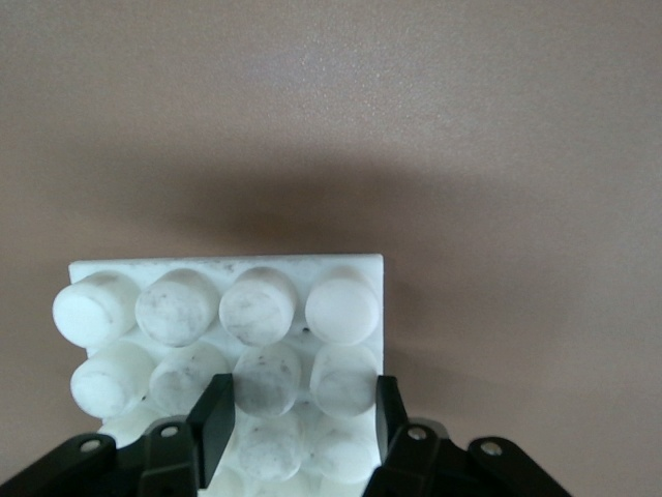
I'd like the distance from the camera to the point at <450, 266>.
164 mm
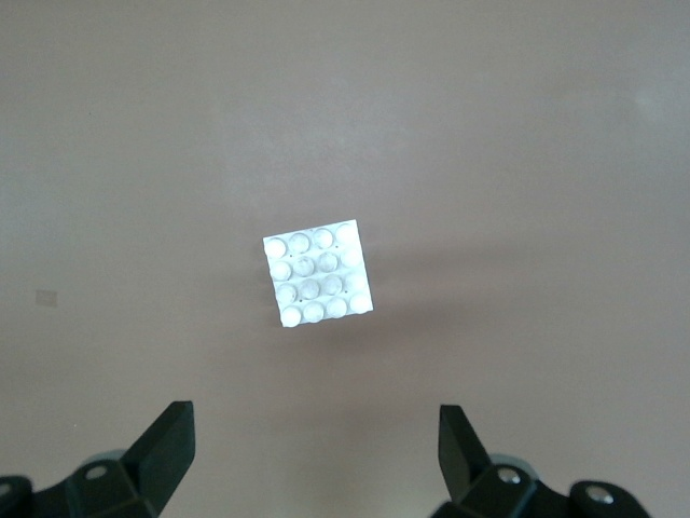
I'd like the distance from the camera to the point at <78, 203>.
563 mm
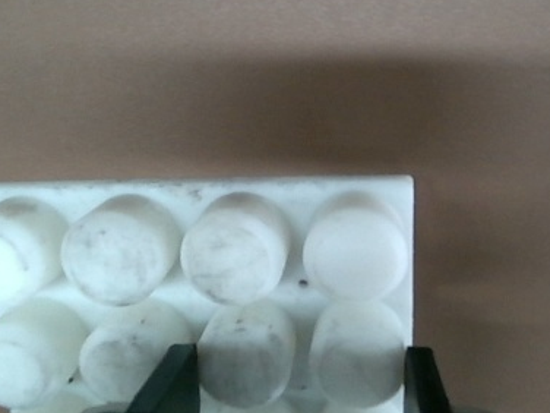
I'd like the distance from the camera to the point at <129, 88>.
162 mm
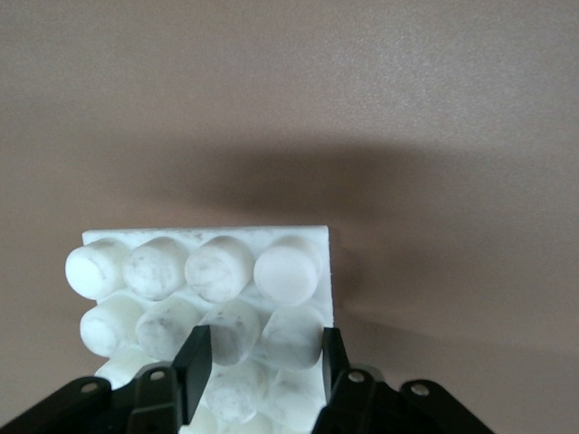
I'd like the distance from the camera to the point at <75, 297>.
201 mm
